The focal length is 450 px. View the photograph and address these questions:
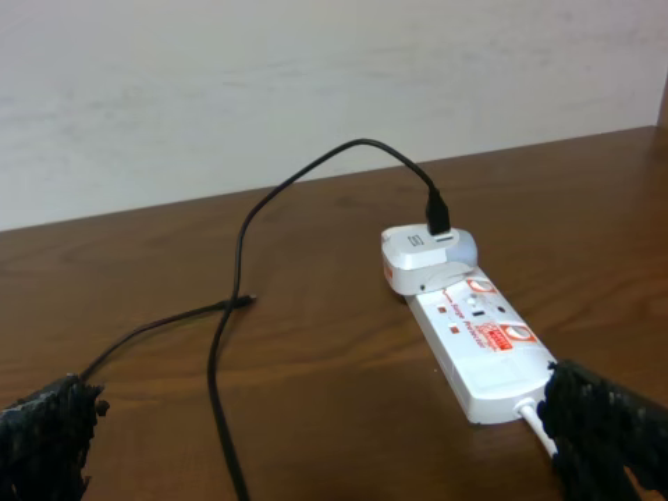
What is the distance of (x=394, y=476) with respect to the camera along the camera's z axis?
252mm

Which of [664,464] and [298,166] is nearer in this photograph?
[664,464]

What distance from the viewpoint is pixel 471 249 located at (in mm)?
345

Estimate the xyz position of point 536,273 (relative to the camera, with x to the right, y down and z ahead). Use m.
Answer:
(0.173, 0.020, 0.397)

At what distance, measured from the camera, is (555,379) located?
0.095 metres

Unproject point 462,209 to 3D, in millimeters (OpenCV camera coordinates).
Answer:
(141, -45, 505)

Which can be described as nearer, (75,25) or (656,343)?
(656,343)

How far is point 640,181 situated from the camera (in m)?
0.517

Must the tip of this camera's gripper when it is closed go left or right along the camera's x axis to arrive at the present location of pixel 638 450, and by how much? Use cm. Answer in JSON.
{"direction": "right", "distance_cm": 5.3}

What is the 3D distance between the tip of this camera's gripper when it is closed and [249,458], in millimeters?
202

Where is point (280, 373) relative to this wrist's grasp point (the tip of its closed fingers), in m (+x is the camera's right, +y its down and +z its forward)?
(-0.033, 0.055, 0.231)

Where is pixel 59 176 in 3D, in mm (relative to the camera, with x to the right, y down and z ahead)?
(-349, -94, 550)

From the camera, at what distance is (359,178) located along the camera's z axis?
0.599m

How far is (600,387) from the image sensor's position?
8.2cm

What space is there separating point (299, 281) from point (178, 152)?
265 millimetres

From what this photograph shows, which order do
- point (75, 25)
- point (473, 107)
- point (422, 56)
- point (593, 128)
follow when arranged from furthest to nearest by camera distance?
point (593, 128) → point (473, 107) → point (422, 56) → point (75, 25)

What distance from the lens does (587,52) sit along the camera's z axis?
1.922 feet

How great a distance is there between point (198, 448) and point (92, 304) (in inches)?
8.52

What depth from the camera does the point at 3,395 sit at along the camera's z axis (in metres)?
0.329

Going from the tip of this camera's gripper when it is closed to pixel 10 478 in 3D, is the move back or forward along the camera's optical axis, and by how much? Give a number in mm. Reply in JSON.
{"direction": "back", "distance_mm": 28}

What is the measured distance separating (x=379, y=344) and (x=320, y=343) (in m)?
0.045

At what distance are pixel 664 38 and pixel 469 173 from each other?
30.3 centimetres

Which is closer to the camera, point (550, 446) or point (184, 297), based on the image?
point (550, 446)

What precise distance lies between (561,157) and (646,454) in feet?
1.952

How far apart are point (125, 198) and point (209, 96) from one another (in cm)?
17.7

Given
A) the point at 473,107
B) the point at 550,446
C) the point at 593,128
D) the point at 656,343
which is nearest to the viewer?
the point at 550,446

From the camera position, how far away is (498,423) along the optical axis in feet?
0.898
